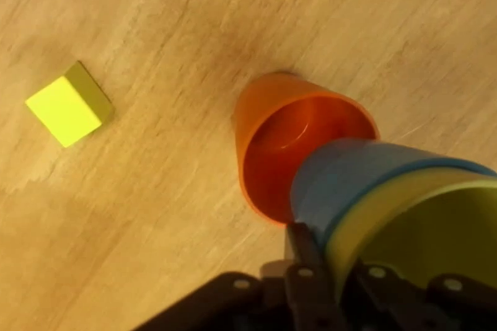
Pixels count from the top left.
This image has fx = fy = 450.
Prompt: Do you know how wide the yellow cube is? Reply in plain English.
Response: About 1.6 in across.

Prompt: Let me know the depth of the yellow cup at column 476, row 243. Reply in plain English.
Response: Roughly 7.0 in from the viewpoint.

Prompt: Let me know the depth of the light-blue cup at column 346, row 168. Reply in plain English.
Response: 6.7 in, roughly.

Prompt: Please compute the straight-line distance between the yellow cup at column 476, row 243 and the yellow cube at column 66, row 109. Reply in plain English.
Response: About 8.6 in, straight-line.

